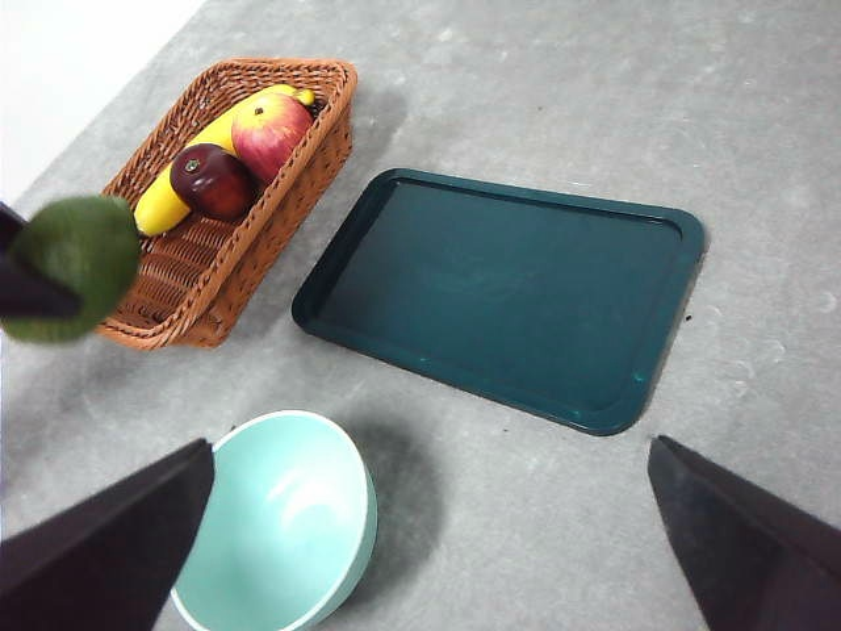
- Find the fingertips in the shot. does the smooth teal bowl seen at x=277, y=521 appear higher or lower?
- lower
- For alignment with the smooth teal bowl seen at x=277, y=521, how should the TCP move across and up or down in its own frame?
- left by 9.5 centimetres; down by 18.1 centimetres
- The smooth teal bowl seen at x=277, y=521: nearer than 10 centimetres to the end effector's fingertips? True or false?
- false
